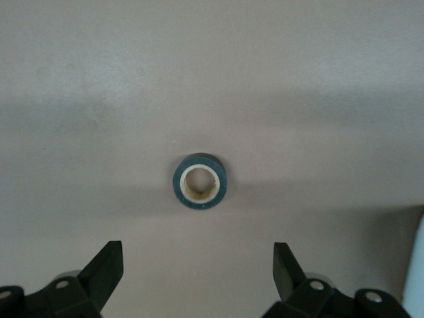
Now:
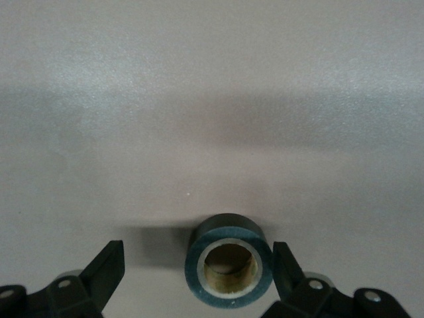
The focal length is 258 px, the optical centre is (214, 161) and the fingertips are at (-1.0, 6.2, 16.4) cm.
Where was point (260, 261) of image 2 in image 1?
[218, 179]
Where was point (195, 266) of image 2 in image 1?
[178, 183]
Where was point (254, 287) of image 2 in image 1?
[216, 195]
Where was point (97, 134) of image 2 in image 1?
[116, 106]
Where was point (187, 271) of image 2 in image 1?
[174, 185]
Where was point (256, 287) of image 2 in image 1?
[217, 195]
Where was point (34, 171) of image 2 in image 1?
[78, 132]
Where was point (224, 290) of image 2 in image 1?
[198, 198]
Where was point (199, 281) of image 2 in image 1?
[181, 192]
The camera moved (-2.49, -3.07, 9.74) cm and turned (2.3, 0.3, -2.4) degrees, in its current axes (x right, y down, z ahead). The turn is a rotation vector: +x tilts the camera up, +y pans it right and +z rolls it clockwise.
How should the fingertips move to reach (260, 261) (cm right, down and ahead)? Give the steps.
Match in image 1: (218, 179)
Lens distortion: small
Without the rotation = (218, 179) rotated by (-2.3, -0.3, 2.4) degrees = (216, 190)
Shift in y = 190 - 261 = -71 px
Pixels from centre = 190 - 161 = 29 px
Depth = (focal length * move down - pixels from centre * move ahead) / shift = (258 * (-3.07) - 29 * 9.74) / (-71) = (-792.06 - 282.46) / (-71) = -1074.52 / (-71) = 15.1 cm
Right of the camera = (x - centre x) * depth / focal length = (260 - 214) * 15.1 / 258 = 2.7 cm
Down from the camera = (y - centre y) * depth / focal length = (261 - 161) * 15.1 / 258 = 5.9 cm
From the fingertips = (right, down, depth) - fingertips = (2.7, 5.9, 15.1) - (-1.0, 6.2, 16.4) = (3.7, -0.3, -1.3) cm
Would closing now pinch that exact spot? maybe
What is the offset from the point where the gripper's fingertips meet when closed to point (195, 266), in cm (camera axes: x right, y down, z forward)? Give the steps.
Match in image 1: (178, 183)
Lens distortion: small
Without the rotation = (178, 183) rotated by (-2.3, -0.3, 2.4) degrees = (175, 192)
Shift in y = 192 - 266 = -74 px
Pixels from centre = 192 - 161 = 31 px
Depth = (focal length * move down - pixels from centre * move ahead) / shift = (258 * (-3.07) - 31 * 9.74) / (-74) = (-792.06 - 301.94) / (-74) = -1094 / (-74) = 14.8 cm
Right of the camera = (x - centre x) * depth / focal length = (195 - 214) * 14.8 / 258 = -1.1 cm
Down from the camera = (y - centre y) * depth / focal length = (266 - 161) * 14.8 / 258 = 6.0 cm
From the fingertips = (right, down, depth) - fingertips = (-1.1, 6.0, 14.8) - (-1.0, 6.2, 16.4) = (-0.1, -0.2, -1.6) cm
Would closing now pinch that exact spot? yes
